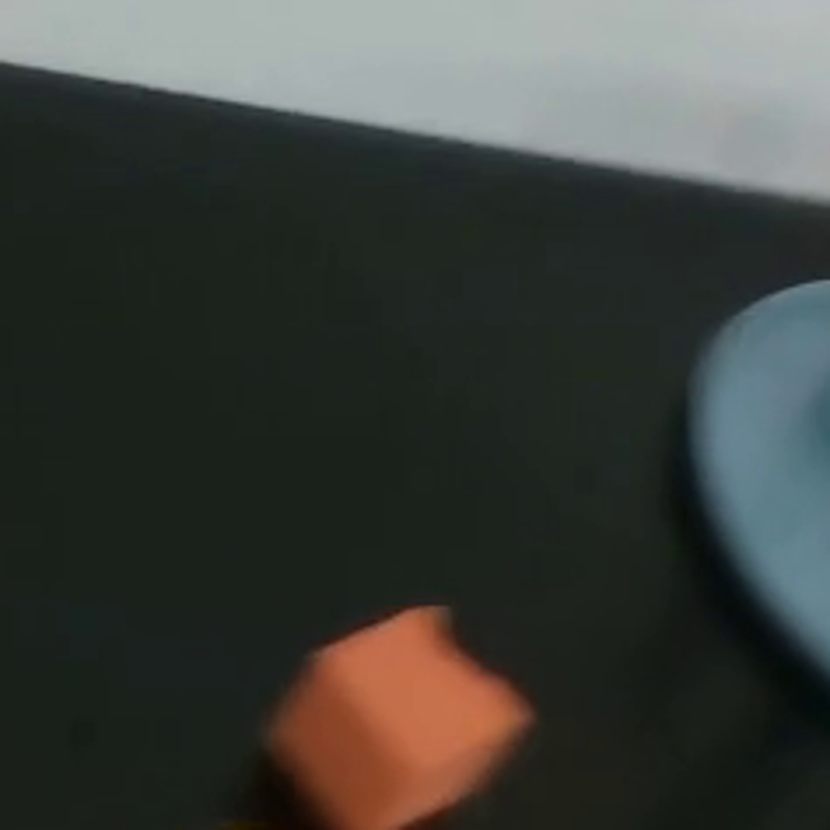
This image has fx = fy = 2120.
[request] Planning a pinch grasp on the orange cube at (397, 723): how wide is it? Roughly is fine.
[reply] about 5 centimeters
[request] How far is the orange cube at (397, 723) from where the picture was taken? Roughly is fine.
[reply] about 51 centimeters
